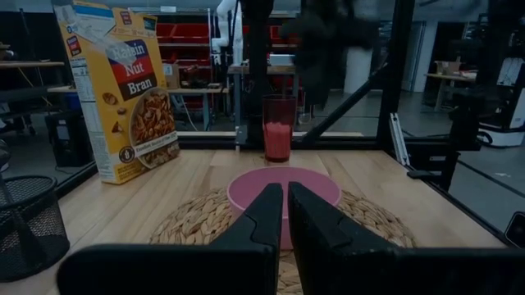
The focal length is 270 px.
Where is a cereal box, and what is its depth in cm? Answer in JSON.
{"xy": [108, 34], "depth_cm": 49.2}
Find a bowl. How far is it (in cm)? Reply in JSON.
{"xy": [248, 184], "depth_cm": 39.8}
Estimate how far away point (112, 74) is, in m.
0.505
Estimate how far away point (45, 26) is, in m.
3.890
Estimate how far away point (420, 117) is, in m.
4.902
